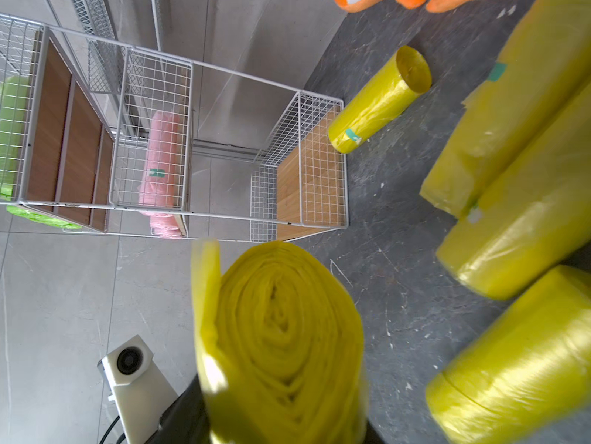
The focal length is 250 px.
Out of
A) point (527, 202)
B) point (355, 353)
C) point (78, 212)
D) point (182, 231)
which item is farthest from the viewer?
point (182, 231)

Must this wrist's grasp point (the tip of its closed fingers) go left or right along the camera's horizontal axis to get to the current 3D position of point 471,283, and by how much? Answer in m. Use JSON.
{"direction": "right", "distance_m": 0.131}

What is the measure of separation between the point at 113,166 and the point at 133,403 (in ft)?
0.740

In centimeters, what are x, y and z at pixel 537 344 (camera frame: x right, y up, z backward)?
(13.7, -6.5, -15.6)

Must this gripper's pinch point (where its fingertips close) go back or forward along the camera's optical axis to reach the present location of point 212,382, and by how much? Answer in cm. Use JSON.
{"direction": "back", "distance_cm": 3.2}

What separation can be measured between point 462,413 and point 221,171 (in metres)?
0.796

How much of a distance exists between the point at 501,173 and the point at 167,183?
335 millimetres

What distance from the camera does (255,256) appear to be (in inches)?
3.31

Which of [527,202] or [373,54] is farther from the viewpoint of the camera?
[373,54]

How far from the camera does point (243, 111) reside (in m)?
0.681

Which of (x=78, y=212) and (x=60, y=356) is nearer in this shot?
(x=78, y=212)

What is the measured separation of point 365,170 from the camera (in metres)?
0.367

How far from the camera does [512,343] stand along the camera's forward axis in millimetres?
168

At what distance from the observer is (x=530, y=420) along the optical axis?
16.5cm

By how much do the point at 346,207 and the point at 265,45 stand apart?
0.355 m

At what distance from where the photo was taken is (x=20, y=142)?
0.237m

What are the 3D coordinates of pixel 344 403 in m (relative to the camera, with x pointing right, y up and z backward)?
(0.012, -0.045, -0.067)

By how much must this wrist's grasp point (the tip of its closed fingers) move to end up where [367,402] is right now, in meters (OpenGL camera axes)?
(0.102, -0.170, -0.242)

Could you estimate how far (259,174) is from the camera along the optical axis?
2.898 feet

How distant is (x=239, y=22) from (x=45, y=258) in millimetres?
709

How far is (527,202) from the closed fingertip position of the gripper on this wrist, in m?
0.168

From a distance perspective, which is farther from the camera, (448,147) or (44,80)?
(44,80)

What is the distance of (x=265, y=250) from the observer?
0.086m

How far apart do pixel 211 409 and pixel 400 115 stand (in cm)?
33.3

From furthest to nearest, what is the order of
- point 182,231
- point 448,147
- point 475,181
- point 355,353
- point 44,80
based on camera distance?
point 182,231
point 44,80
point 448,147
point 475,181
point 355,353

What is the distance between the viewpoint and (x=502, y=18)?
223 millimetres

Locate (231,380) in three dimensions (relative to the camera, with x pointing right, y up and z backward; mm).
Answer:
(-16, -37, -61)
